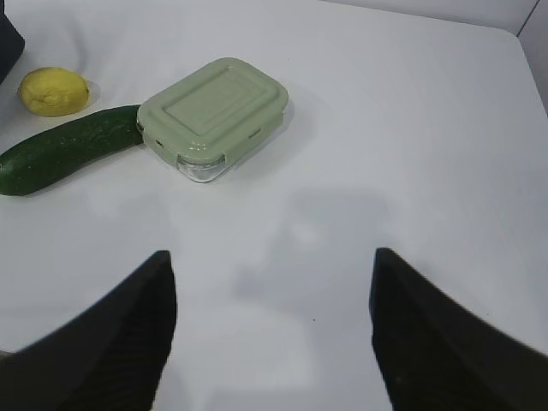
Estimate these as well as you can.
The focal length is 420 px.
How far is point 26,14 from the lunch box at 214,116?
~37.1cm
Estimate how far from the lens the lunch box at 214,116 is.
~39.9cm
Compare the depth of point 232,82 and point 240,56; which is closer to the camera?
point 232,82
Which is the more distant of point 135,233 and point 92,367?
point 135,233
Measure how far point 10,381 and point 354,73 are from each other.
~53.9cm
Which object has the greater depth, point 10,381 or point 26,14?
point 26,14
